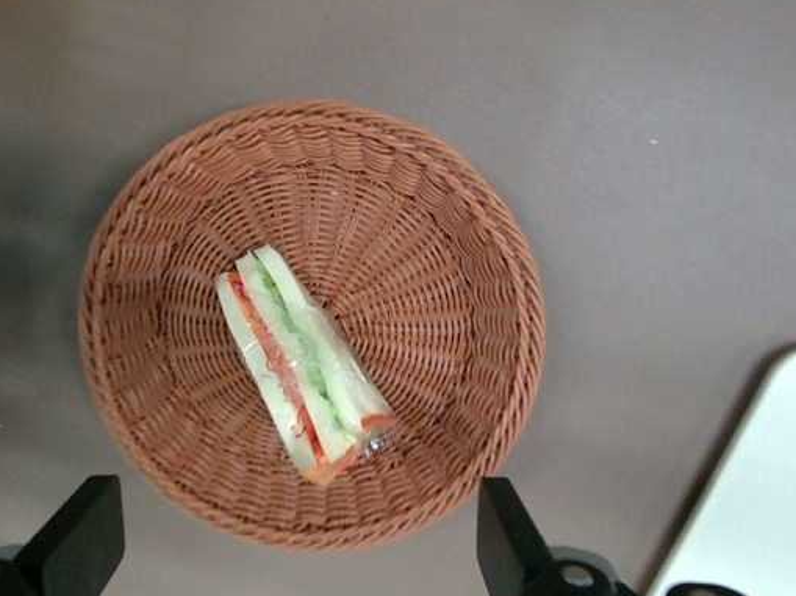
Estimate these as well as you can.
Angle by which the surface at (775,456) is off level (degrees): 1
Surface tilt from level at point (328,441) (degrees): 37
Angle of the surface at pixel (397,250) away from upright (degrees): 84
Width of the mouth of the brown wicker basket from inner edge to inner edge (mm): 273
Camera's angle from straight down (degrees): 13
